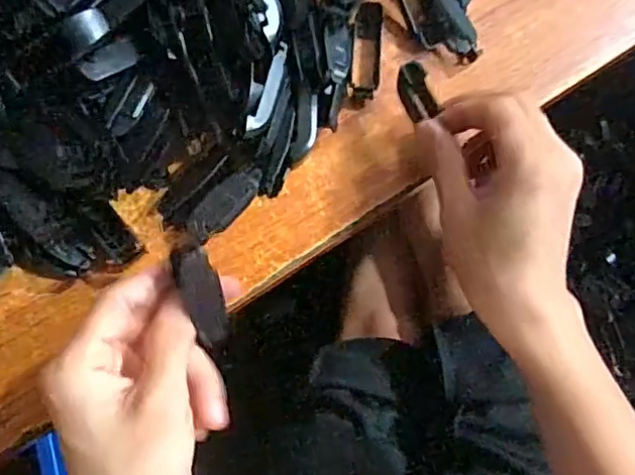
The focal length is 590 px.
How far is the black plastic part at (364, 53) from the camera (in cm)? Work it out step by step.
Edge pixels: (370, 0), (362, 104)
Actual size ≈ 6.1 cm
Apparent size = √((370 − 362)² + (104 − 0)²) = 104 px
Distance from the camera = focal length × actual size / apparent size = 590 × 6.1 / 104 = 34.6 cm
